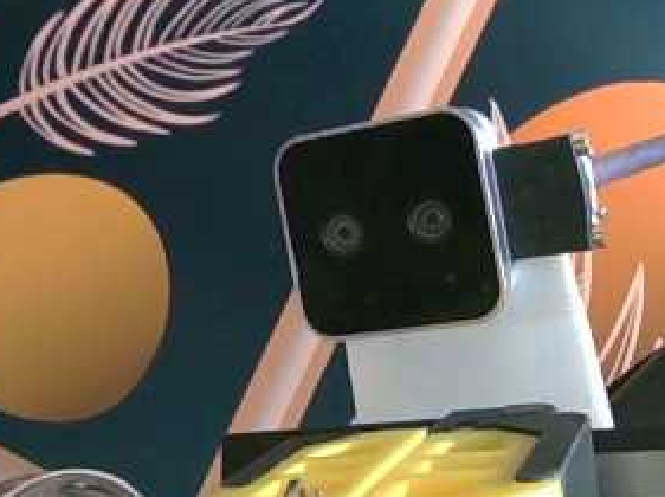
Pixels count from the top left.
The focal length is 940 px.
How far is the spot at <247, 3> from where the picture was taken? I'd say 626 mm.
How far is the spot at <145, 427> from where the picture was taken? I'd say 653 mm.
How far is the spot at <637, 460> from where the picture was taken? I'd say 176 mm.
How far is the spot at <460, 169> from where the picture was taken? I'd say 182 mm.
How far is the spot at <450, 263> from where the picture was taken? I'd say 184 mm.
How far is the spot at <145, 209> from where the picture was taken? I'd say 642 mm.
